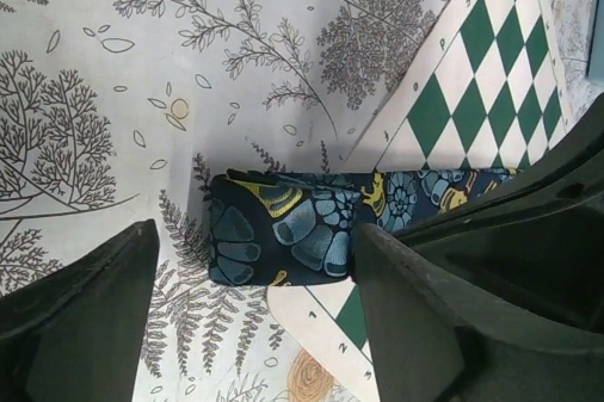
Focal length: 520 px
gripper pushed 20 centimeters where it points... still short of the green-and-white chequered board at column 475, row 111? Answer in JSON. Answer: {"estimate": false}
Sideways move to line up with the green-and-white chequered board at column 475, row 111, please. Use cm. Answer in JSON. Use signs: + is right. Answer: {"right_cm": 14.6}
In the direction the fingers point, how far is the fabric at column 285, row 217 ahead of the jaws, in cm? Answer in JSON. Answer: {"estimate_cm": 2.4}
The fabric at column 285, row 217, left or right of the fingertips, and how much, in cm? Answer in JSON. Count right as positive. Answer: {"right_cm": 1.1}
